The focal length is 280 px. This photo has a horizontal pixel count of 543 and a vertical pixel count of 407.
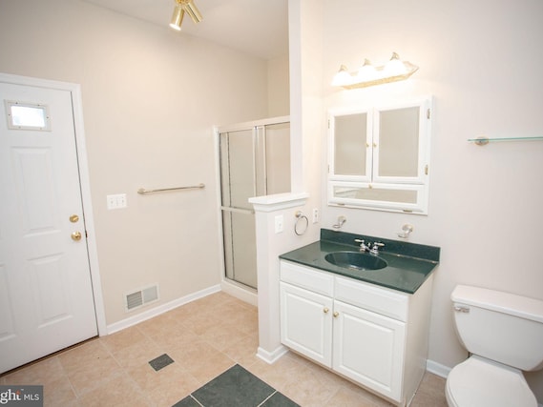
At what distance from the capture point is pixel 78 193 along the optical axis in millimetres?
2302

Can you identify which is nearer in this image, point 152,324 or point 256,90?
point 152,324

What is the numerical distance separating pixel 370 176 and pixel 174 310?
2330 mm

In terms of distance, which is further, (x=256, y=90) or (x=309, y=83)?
(x=256, y=90)

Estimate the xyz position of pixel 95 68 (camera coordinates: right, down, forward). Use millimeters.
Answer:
(-1396, -1081, 2307)

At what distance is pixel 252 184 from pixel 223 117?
879mm

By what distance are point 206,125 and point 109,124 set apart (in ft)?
3.13

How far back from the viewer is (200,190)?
10.1 feet

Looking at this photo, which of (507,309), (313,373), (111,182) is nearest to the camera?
(507,309)

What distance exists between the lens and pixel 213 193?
320 centimetres

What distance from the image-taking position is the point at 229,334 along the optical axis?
2.50 m

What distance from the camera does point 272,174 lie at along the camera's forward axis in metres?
2.85

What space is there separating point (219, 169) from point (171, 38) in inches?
52.3

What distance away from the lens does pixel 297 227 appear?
220 centimetres

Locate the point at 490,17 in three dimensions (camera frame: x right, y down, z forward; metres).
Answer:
(1.24, -1.05, 1.54)

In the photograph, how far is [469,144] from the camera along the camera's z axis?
1.66m

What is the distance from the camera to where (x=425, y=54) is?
178 centimetres

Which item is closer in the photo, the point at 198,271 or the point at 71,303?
the point at 71,303

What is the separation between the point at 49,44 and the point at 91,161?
2.80 feet

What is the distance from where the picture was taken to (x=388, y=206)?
6.59ft

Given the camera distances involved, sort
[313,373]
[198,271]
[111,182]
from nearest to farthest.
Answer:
[313,373], [111,182], [198,271]

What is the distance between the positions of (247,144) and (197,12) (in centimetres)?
137

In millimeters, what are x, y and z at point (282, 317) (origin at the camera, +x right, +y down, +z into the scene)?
(89, 856, 2103)
